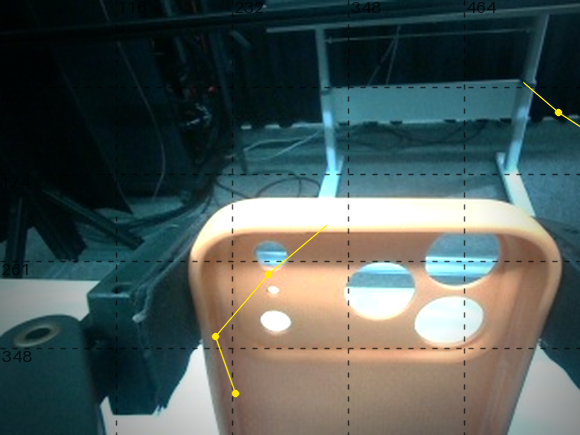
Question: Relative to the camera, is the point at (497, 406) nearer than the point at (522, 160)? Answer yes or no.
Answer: yes

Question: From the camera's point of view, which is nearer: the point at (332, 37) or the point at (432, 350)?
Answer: the point at (432, 350)

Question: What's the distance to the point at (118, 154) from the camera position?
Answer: 5.0 feet

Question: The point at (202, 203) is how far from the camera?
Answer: 5.8 feet

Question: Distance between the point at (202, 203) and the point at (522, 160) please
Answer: 4.7 feet

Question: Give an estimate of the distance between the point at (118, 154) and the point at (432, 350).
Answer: 5.3 feet

